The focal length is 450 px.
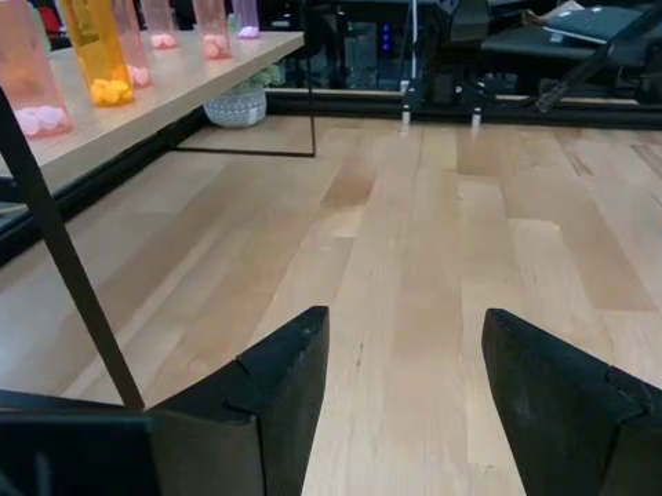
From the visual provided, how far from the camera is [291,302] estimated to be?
0.342 metres

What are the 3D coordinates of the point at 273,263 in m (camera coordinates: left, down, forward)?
(0.048, 0.014, 0.388)

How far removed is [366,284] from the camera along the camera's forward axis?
35.6cm

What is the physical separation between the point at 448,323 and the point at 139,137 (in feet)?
0.740

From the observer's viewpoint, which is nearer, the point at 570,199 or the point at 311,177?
the point at 570,199

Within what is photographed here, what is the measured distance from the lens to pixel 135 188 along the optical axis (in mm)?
534

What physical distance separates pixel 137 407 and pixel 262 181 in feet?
1.067

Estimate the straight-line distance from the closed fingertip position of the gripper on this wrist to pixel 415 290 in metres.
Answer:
0.242

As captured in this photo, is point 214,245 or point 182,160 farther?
point 182,160

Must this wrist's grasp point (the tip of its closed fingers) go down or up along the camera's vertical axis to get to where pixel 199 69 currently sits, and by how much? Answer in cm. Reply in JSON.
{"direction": "up", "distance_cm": 15.5}

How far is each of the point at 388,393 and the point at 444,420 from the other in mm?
37

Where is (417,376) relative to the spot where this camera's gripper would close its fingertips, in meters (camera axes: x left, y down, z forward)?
(-0.034, 0.060, 0.164)

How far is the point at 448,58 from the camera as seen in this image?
655 mm

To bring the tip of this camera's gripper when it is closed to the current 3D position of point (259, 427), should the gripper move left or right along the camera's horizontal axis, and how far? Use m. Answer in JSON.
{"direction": "left", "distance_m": 0.029}

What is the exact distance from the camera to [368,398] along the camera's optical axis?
10.25 inches

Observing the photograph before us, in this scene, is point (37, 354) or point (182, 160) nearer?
point (37, 354)

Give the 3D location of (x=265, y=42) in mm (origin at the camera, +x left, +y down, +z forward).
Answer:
(65, -208, 458)

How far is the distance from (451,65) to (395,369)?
1.771ft

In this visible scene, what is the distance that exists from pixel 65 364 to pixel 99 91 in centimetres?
17.2

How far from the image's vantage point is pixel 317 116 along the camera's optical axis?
755 millimetres

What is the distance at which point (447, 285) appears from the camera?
1.140ft

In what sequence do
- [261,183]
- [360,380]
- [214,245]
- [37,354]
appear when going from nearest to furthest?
[360,380], [37,354], [214,245], [261,183]

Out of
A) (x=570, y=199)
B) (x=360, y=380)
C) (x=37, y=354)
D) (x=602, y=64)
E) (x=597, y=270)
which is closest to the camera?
(x=360, y=380)

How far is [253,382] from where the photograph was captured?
0.069 metres

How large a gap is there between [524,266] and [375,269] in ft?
0.411

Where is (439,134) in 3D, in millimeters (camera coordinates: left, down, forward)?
(-164, -171, 662)

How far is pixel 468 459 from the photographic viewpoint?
0.732ft
